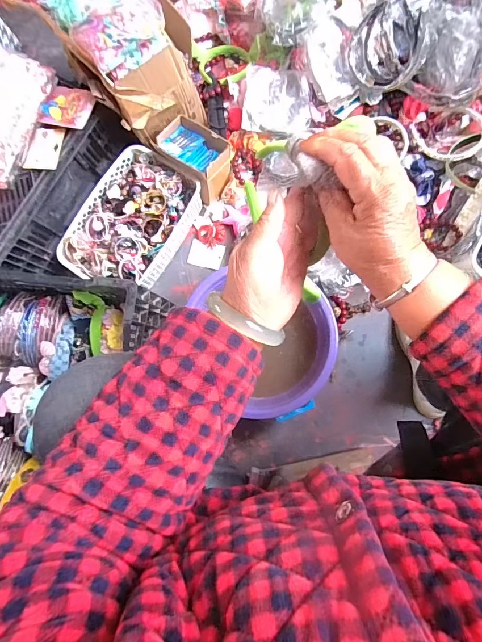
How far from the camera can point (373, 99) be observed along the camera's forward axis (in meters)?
0.782

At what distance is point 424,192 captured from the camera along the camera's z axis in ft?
2.543

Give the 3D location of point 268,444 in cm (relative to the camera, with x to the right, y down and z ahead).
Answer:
(6.0, 25.7, 78.7)

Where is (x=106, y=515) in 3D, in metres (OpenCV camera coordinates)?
(-0.088, 0.128, 0.258)

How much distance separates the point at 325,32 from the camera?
726 mm

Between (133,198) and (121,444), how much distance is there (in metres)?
0.618

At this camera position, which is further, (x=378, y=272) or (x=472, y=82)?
(x=472, y=82)

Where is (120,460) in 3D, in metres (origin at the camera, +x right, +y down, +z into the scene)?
(-0.082, 0.095, 0.265)

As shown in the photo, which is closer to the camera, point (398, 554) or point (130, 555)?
point (398, 554)

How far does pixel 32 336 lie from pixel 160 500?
0.549 metres

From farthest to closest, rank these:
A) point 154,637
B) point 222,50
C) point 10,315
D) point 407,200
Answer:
point 222,50 > point 10,315 > point 407,200 > point 154,637

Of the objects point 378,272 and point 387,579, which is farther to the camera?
point 378,272

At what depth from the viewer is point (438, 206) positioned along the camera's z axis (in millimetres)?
777

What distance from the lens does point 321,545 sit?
215 millimetres

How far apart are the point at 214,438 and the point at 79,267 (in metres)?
0.599

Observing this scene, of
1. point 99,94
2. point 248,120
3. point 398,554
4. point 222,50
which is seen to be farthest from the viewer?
point 222,50

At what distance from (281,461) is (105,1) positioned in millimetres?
893

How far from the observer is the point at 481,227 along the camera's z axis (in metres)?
0.657

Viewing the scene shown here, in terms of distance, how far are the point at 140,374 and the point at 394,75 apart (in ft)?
2.700

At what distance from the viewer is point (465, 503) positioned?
0.239 meters

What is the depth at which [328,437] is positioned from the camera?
774 mm

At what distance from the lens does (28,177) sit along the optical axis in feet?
2.301

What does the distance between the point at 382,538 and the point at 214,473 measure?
0.226m
